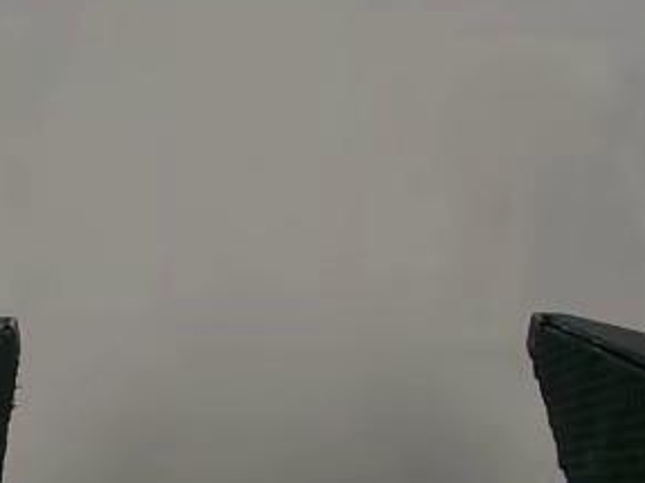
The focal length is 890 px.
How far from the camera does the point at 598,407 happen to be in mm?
93

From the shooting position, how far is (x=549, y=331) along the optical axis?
0.337 ft

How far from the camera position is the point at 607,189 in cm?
19.7

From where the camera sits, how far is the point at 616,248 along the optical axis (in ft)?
0.61
